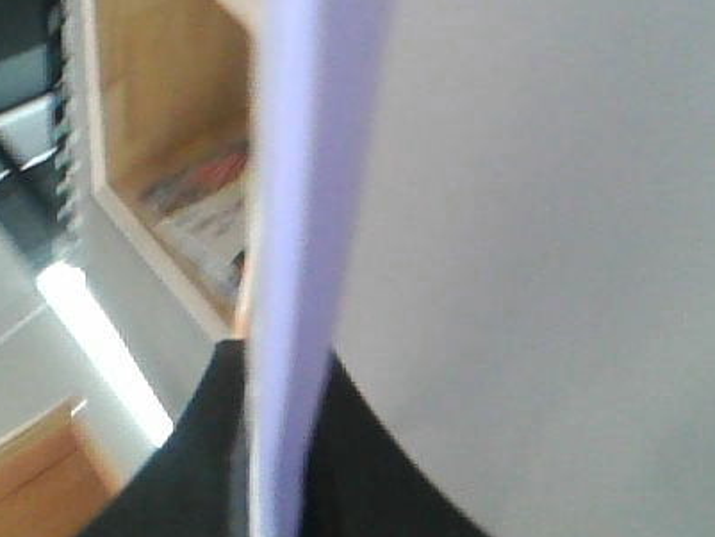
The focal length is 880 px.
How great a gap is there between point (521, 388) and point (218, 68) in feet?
2.447

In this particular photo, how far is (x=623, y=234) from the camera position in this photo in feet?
1.297

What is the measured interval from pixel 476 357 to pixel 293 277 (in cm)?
47.6

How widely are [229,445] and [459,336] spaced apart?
45.0 cm

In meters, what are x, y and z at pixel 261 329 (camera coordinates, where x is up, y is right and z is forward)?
(-0.005, -0.009, 0.080)

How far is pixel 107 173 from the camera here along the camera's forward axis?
1141mm

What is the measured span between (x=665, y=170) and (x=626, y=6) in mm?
68

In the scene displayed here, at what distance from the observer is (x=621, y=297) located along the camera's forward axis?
415 millimetres

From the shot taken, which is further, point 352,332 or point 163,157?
point 163,157

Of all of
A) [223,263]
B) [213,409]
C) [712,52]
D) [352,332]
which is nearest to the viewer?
[213,409]

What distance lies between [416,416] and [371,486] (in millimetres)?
535

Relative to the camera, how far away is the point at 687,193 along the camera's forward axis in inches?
14.10

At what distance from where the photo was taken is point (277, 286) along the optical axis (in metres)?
0.067

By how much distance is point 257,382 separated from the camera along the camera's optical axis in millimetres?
103

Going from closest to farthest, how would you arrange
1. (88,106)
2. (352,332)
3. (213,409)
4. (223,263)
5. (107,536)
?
(107,536) → (213,409) → (352,332) → (88,106) → (223,263)

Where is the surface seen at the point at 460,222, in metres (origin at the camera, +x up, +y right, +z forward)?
(0.025, 0.054, 0.473)

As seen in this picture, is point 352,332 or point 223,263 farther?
point 223,263

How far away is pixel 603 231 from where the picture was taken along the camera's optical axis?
1.325 feet

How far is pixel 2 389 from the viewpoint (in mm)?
2259

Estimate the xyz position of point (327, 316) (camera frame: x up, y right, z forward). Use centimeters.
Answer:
(-0.4, -0.2, 6.6)

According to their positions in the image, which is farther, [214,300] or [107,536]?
[214,300]

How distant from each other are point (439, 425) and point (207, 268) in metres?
0.550

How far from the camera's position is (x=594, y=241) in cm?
41.3
